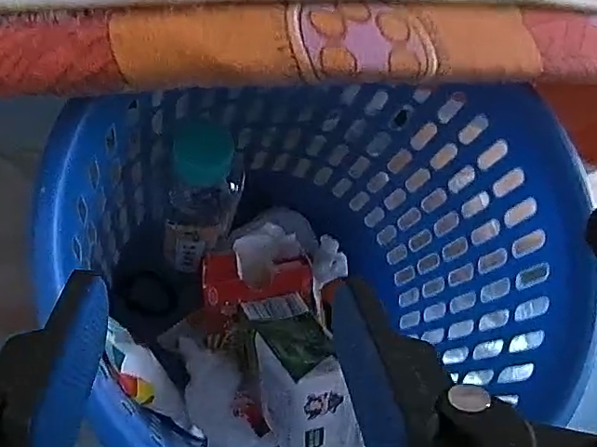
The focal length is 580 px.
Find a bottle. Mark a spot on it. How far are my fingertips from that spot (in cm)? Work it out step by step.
Where the fingertips would meet: at (215, 292), depth: about 13.1 cm
Bottle: at (205, 190), depth: about 31.0 cm
Ahead = object depth - fingertip depth = 31.0 - 13.1 = 17.9 cm
Right of the fingertips: about -0.5 cm
Down from the fingertips: about -0.9 cm
Distance = sqrt(ahead^2 + right^2 + down^2) = sqrt(17.9^2 + (-0.5)^2 + (-0.9)^2) = 17.9 cm
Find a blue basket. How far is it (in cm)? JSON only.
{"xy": [454, 199], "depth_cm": 32.7}
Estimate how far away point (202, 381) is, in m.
0.331
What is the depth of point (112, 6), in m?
0.168
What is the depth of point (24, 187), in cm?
45.4
